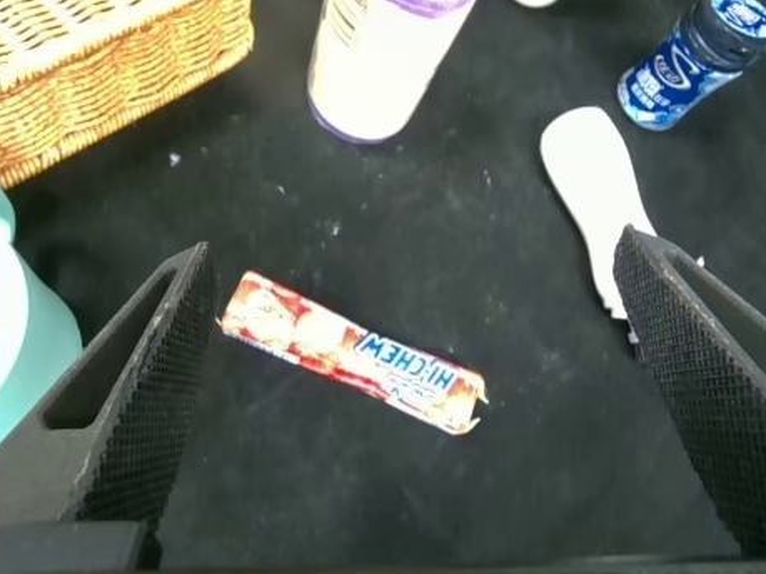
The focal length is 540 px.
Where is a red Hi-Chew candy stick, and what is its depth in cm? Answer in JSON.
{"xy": [272, 317], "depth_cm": 24.8}
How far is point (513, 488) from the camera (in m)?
0.264
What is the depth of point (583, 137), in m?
0.317
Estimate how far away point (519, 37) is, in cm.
36.4
